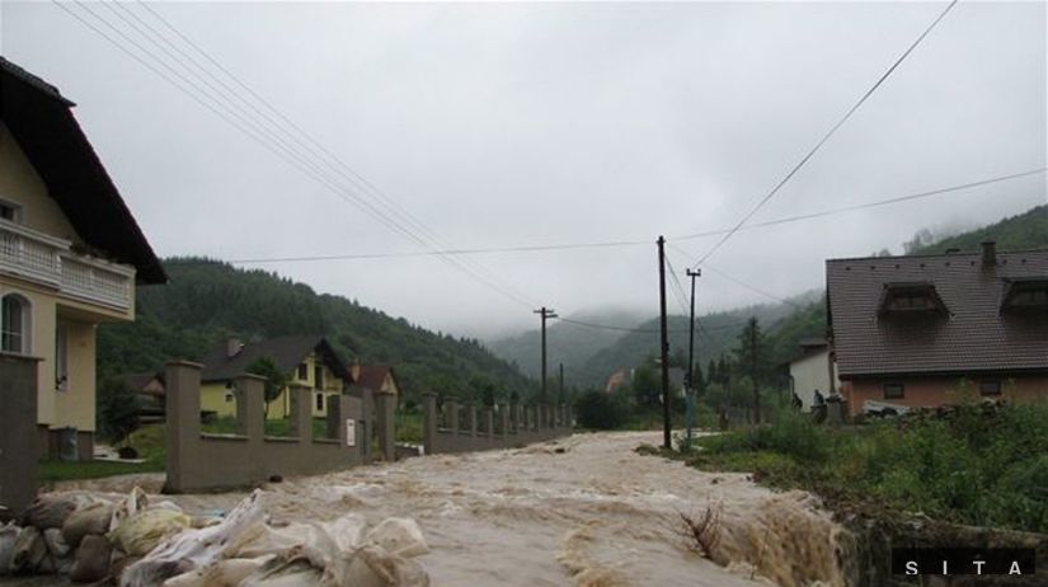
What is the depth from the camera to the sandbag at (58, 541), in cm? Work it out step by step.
Edge pixels: (48, 528), (63, 558)
Actual size across the line of sight ~ 27.9 cm
Apparent size = sqrt((63 - 48)**2 + (558 - 528)**2) = 34 px
Focal length ~ 1000 px
Distance = focal length * actual size / apparent size = 1000 * 27.9 / 34 = 820.6 cm
